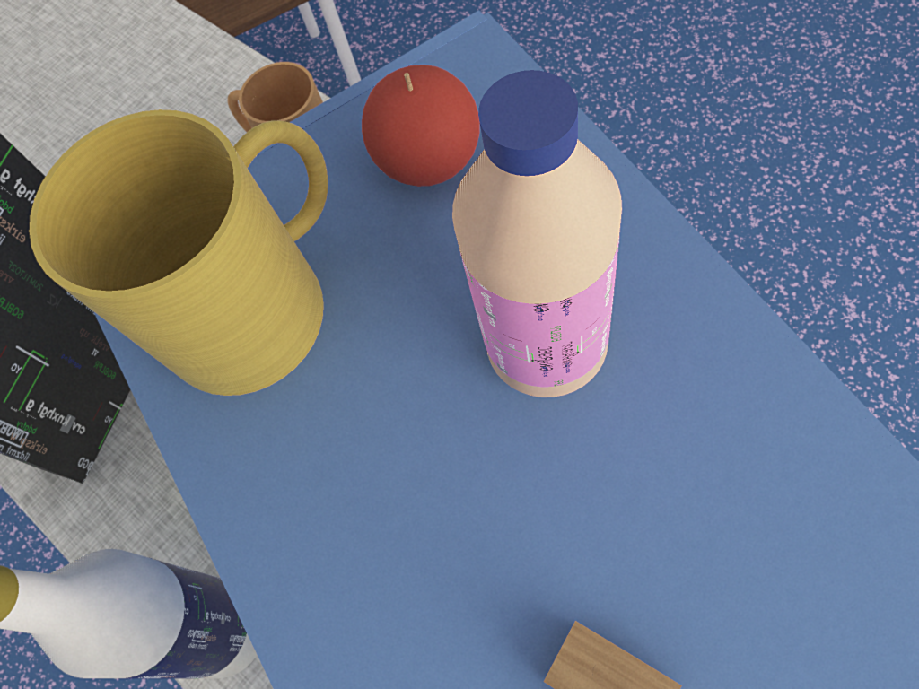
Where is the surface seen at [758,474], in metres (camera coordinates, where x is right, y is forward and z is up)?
(0.136, 0.354, -0.059)

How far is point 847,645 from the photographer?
1.055ft

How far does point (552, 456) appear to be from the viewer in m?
0.370

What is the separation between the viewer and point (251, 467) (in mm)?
388

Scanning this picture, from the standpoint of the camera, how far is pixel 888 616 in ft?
1.062

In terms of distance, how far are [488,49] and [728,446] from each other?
10.84 inches

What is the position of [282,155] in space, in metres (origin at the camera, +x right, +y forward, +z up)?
(-0.106, 0.463, 0.113)

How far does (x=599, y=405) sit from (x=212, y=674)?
0.403 meters

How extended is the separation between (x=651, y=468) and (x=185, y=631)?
335 mm

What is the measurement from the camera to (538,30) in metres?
1.960

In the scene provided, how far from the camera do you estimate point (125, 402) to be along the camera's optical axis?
29.39 inches

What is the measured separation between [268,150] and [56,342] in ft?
0.992

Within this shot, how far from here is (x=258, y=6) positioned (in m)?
1.474

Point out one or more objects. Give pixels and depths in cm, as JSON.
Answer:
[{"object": "mug", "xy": [160, 221], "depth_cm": 39.4}, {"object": "block", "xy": [600, 666], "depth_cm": 31.6}]

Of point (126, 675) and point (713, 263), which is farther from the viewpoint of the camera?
point (126, 675)

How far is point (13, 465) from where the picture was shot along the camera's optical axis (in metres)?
0.736

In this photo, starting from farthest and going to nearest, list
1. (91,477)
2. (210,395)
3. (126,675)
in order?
(91,477), (126,675), (210,395)

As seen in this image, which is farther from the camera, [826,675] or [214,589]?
[214,589]
